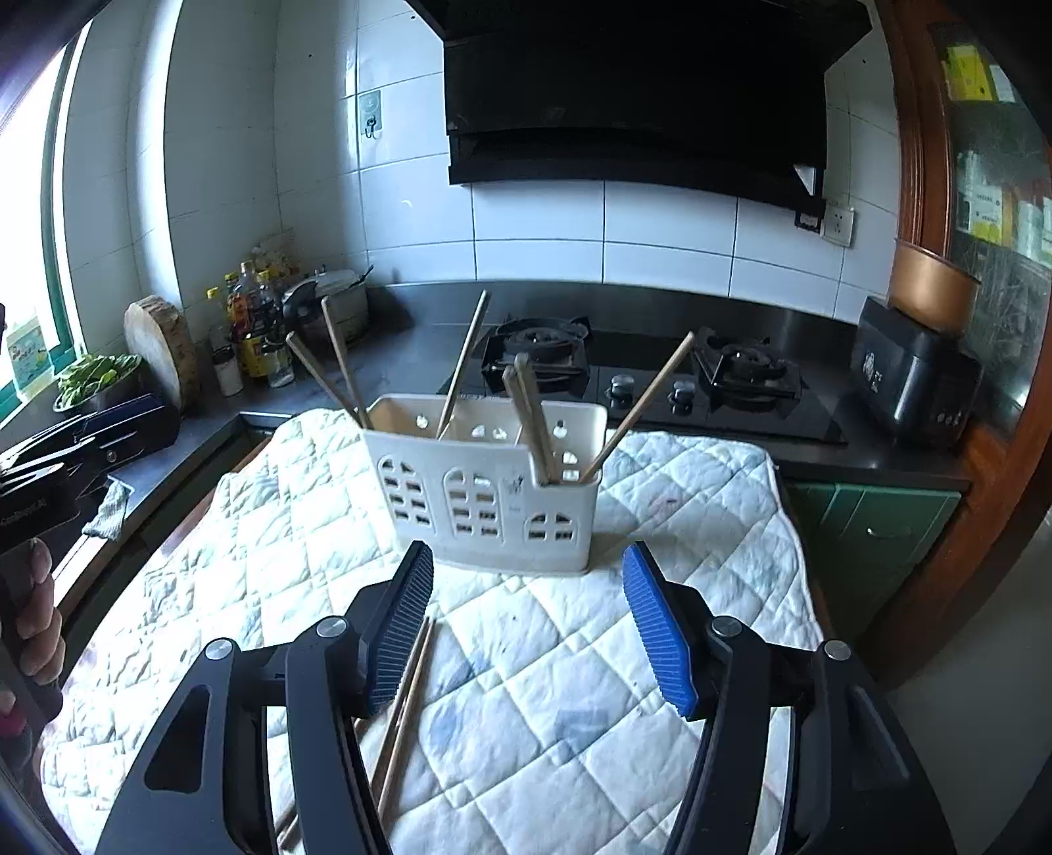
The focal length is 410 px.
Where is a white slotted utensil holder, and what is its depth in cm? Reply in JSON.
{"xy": [465, 494], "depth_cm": 31.9}
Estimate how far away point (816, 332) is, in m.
0.854
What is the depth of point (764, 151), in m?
0.604
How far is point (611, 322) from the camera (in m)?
0.989
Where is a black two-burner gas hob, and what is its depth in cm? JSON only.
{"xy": [728, 387], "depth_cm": 70.7}
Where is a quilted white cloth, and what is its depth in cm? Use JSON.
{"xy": [549, 743], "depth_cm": 23.1}
